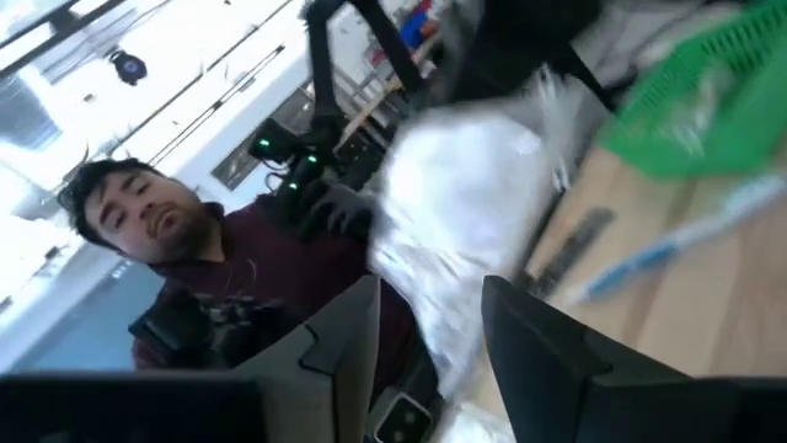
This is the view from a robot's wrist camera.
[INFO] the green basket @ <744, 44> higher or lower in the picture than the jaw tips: Higher.
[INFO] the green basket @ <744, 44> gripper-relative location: Right: 29.3 centimeters; up: 7.9 centimeters; forward: 28.1 centimeters.
